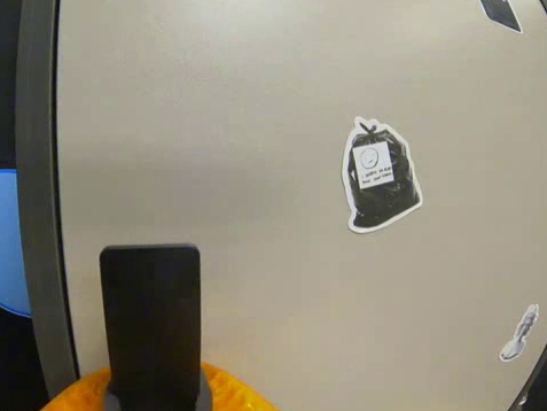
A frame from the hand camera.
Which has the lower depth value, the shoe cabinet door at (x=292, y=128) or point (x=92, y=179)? Point (x=92, y=179).
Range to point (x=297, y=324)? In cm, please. About 16.3cm.
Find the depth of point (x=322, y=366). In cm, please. About 17.1cm.
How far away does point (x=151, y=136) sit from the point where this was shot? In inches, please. About 5.3in.
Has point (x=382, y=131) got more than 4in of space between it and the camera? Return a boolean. True
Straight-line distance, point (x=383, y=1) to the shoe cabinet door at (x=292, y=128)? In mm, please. About 104mm.
